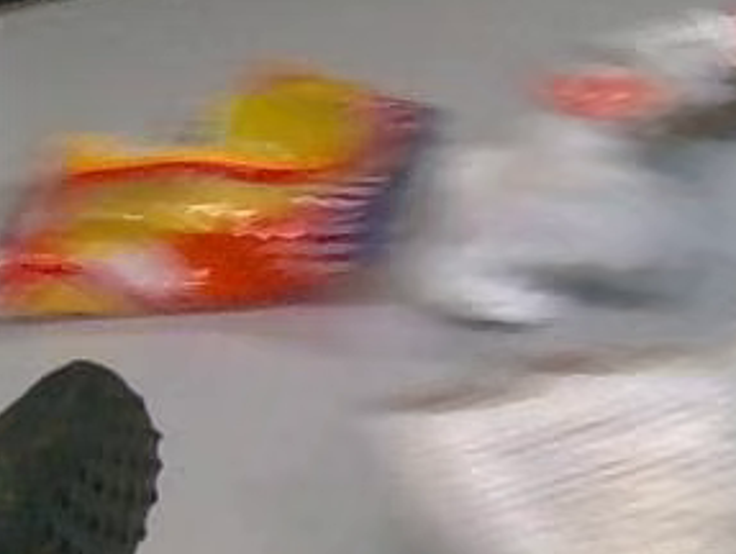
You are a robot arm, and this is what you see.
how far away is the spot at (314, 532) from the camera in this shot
18.6 centimetres

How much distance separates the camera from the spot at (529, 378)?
17.6 centimetres

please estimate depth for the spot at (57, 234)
28.1 centimetres

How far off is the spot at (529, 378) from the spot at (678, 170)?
8.3 centimetres

